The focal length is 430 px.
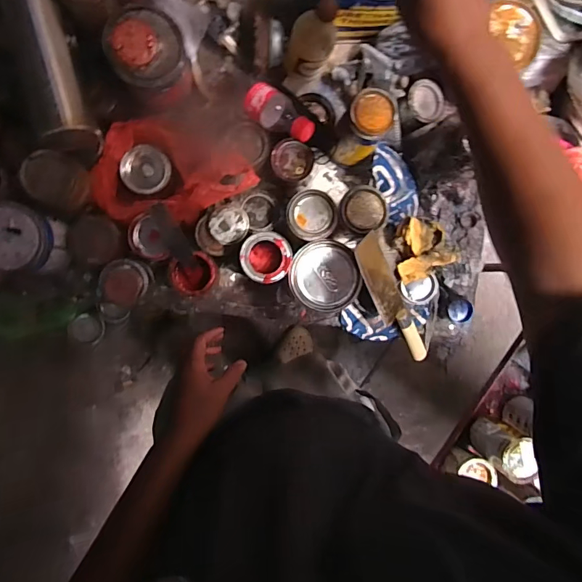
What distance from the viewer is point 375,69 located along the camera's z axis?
66.1 cm

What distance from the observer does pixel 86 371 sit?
138.5 centimetres

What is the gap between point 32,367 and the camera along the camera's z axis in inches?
55.87

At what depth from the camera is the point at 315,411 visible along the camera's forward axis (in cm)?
57.4

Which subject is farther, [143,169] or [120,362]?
[120,362]

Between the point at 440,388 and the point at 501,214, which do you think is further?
the point at 440,388

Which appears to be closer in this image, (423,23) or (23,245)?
(423,23)

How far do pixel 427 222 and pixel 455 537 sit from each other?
49.1 centimetres

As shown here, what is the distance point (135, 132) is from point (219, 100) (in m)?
0.157

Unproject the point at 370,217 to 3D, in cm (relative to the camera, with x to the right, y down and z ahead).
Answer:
(11.3, -10.5, 62.0)

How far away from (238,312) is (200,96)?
1.190ft

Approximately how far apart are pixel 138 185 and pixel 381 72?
0.409 m

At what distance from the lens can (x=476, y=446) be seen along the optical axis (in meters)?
0.777

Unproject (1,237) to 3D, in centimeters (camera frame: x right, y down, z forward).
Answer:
(-39.0, -7.3, 58.5)

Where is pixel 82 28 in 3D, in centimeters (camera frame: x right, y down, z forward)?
(-28.1, -35.5, 58.6)

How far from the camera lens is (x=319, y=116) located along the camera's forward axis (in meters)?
0.680

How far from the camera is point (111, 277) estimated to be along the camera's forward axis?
2.179ft

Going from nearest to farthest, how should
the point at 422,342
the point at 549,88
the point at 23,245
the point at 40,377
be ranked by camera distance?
the point at 23,245 < the point at 422,342 < the point at 549,88 < the point at 40,377

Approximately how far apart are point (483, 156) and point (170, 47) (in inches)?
17.57

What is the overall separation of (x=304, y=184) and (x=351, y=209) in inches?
6.08

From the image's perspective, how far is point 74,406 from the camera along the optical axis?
147.4 cm

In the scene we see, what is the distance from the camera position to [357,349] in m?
1.503

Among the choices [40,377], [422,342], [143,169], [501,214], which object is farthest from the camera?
[40,377]
